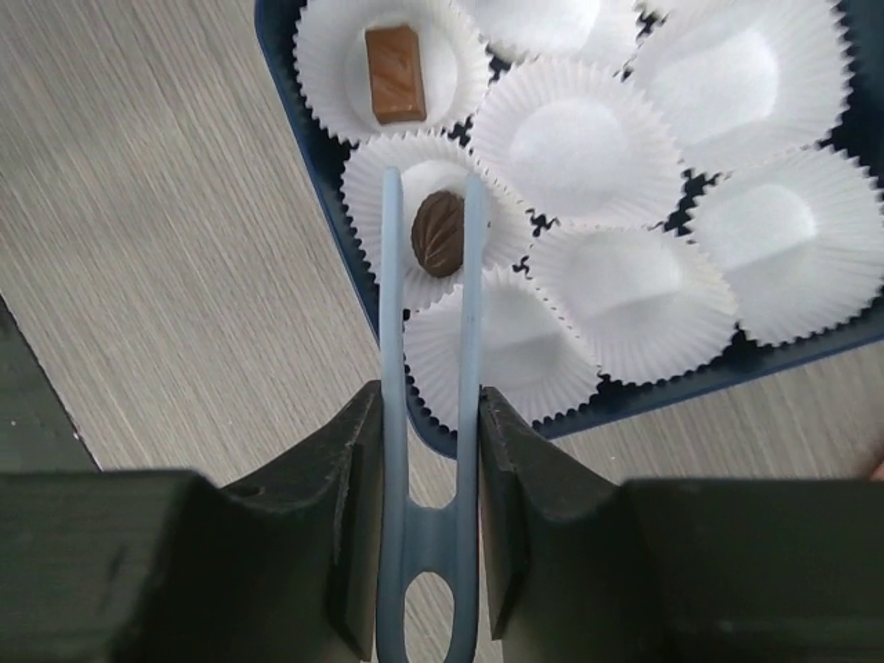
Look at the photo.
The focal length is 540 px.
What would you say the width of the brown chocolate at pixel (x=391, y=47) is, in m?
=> 0.020 meters
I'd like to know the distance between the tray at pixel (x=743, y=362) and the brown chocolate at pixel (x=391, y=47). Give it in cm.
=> 17.8 centimeters
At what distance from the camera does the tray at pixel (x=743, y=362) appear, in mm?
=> 192 millimeters
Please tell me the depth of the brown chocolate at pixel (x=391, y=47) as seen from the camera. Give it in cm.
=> 21.1 centimeters
